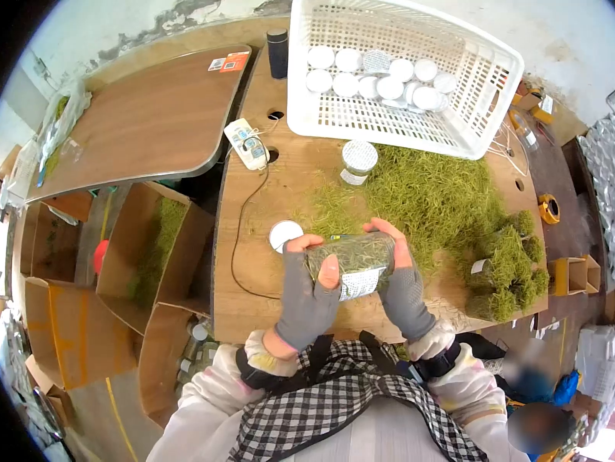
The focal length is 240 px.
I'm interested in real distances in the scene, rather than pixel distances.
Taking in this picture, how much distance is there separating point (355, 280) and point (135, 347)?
1.792 m

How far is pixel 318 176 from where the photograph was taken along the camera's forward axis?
63.2 cm

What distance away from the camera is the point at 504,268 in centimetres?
44.2

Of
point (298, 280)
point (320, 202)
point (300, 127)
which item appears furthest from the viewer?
point (320, 202)

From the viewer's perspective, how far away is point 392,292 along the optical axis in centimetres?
29.3

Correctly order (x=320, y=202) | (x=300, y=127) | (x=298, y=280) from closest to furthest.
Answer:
(x=298, y=280), (x=300, y=127), (x=320, y=202)

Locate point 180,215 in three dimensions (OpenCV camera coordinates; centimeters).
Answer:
(-75.0, -9.2, 125.2)

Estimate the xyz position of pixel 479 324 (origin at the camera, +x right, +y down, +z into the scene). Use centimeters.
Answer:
(51.3, 28.5, 53.5)

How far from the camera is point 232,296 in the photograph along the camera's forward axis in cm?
56.5

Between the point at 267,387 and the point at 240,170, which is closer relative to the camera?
the point at 267,387

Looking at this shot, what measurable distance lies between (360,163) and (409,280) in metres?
0.331

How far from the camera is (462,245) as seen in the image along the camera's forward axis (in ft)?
1.934

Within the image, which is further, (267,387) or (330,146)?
(330,146)

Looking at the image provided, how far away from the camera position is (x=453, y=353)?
10.08 inches

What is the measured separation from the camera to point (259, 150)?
62.2 centimetres

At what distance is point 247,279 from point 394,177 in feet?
1.508

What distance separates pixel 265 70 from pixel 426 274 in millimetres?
871

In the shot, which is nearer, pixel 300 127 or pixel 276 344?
pixel 276 344

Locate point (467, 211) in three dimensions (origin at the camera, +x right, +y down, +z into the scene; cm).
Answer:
(44.8, -5.8, 55.3)

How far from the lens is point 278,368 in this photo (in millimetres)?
263

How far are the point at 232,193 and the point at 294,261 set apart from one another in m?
0.415

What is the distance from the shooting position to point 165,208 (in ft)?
4.163

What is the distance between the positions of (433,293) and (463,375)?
0.352 metres
